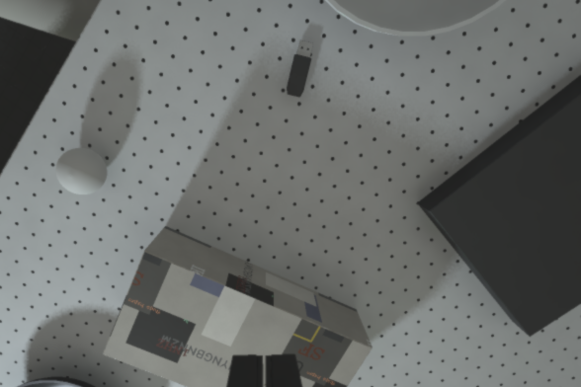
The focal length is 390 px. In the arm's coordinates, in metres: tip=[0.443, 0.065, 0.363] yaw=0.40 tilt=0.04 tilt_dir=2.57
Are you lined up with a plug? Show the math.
Plug: pixel (299, 69)
Where the gripper would land: (267, 188)
Offset right in the picture ≈ 0.029 m
Offset up in the picture ≈ 0.108 m
Picture right, in the arm's axes = (cos(yaw), sin(yaw)) = (cos(0.40), sin(0.40)) = (0.921, 0.389)
Picture up, in the arm's axes = (-sin(yaw), cos(yaw)) = (-0.389, 0.921)
Move = offset right × picture right + offset up × picture up = 0.029 × (0.921, 0.389) + 0.108 × (-0.389, 0.921) = (-0.015, 0.111) m
Goal = tip + move = (0.443, 0.065) + (-0.015, 0.111) = (0.428, 0.176) m
Length of the move = √((-0.015)² + 0.111²) = 0.112 m
Lined up (within 0.02 m)? 0.112 ≥ 0.02, so no
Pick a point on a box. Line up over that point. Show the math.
Box: pixel (228, 315)
Where the gripper would land: (267, 188)
Offset right in the picture ≈ -0.035 m
Offset up in the picture ≈ -0.100 m
Picture right, in the arm's axes = (cos(yaw), sin(yaw)) = (cos(0.40), sin(0.40)) = (0.921, 0.389)
Picture up, in the arm's axes = (-sin(yaw), cos(yaw)) = (-0.389, 0.921)
Move = offset right × picture right + offset up × picture up = -0.035 × (0.921, 0.389) + (-0.100) × (-0.389, 0.921) = (0.007, -0.106) m
Goal = tip + move = (0.443, 0.065) + (0.007, -0.106) = (0.450, -0.041) m
Length of the move = √(0.007² + (-0.106)²) = 0.106 m
Already lined up (within 0.02 m)? 0.106 ≥ 0.02, so no
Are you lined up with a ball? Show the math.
Ball: pixel (81, 171)
Where the gripper would land: (267, 188)
Offset right in the picture ≈ -0.162 m
Offset up in the picture ≈ 0.025 m
Picture right, in the arm's axes = (cos(yaw), sin(yaw)) = (cos(0.40), sin(0.40)) = (0.921, 0.389)
Picture up, in the arm's axes = (-sin(yaw), cos(yaw)) = (-0.389, 0.921)
Move = offset right × picture right + offset up × picture up = -0.162 × (0.921, 0.389) + 0.025 × (-0.389, 0.921) = (-0.159, -0.040) m
Goal = tip + move = (0.443, 0.065) + (-0.159, -0.040) = (0.284, 0.025) m
Length of the move = √((-0.159)² + (-0.040)²) = 0.164 m
Lined up (within 0.02 m)? 0.164 ≥ 0.02, so no
